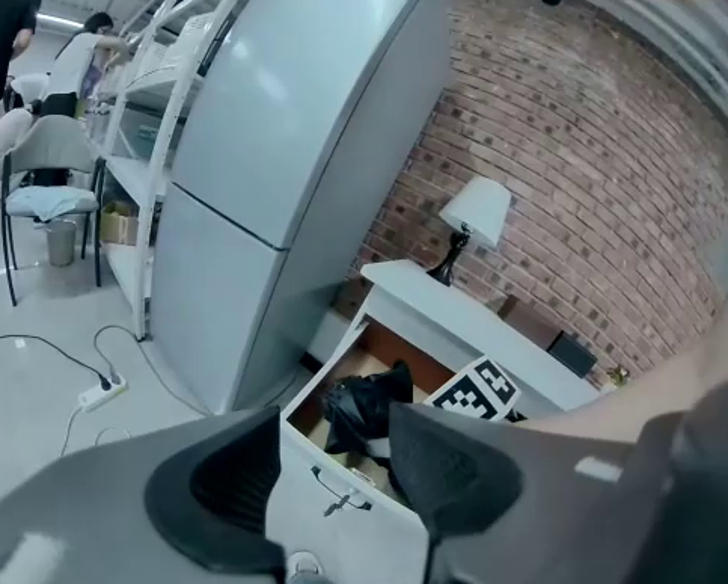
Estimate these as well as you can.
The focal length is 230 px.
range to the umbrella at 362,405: 303 millimeters
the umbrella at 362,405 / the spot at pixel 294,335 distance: 582 millimeters
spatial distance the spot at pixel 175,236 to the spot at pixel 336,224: 495 millimeters
